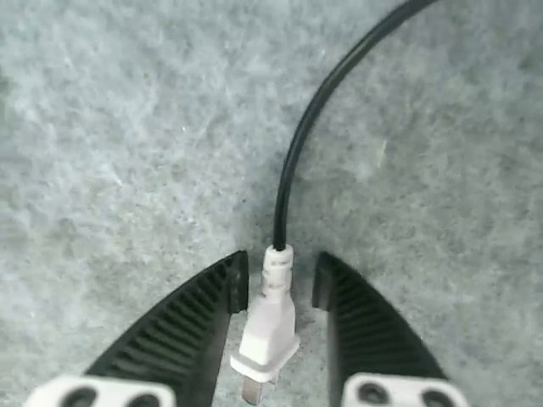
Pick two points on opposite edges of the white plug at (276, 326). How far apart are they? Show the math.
Actual span ≈ 1.6 cm
Opposite edges: (247, 317), (294, 332)
Apparent span = √((294 - 247)² + (332 - 317)²) = 49 px
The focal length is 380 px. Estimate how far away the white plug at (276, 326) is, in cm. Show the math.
Depth = focal length × actual span / apparent span = 380 × 1.6 / 49 = 12.4 cm
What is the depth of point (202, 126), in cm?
10.5
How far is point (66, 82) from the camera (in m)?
0.101
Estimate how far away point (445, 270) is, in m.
0.123
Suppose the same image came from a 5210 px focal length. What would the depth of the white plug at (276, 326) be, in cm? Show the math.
Depth = focal length × actual span / apparent span = 5210 × 1.6 / 49 = 170.1 cm
